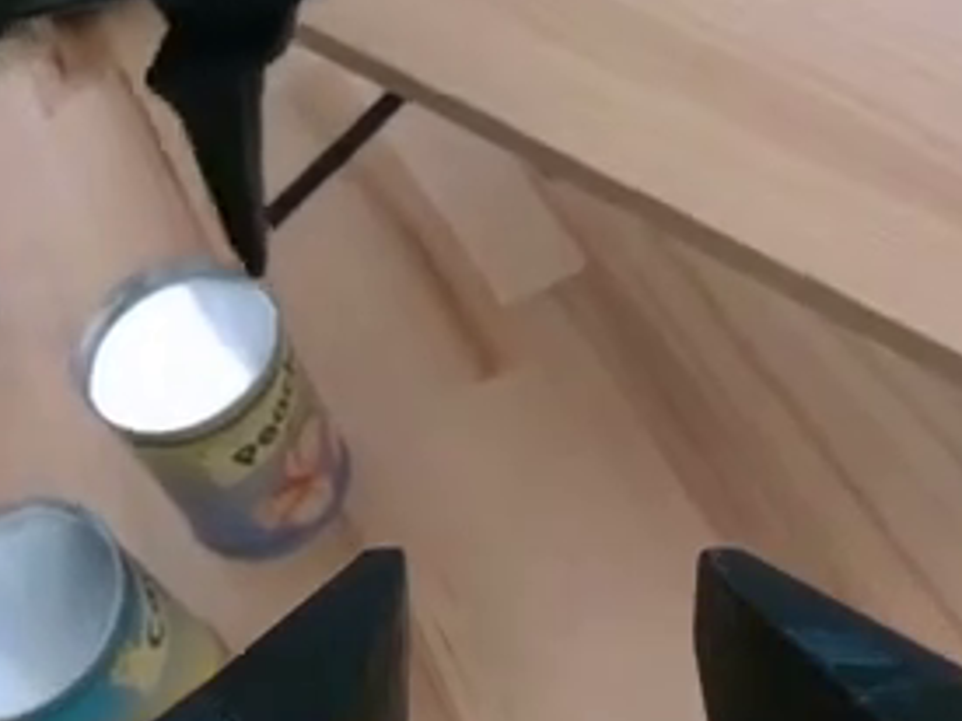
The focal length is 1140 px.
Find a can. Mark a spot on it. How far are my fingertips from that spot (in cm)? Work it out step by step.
Where the fingertips would meet: at (572, 586), depth ≈ 10.9 cm
Can: at (194, 376), depth ≈ 35.7 cm
Forward = object depth − fingertip depth = 35.7 − 10.9 = 24.8 cm
Right of the fingertips ≈ -9.5 cm
Down from the fingertips ≈ -2.4 cm
Straight-line distance = √(forward² + right² + down²) = √(24.8² + (-9.5)² + (-2.4)²) = 26.7 cm
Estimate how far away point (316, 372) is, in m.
0.467
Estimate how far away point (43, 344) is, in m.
0.497
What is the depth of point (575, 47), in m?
0.331
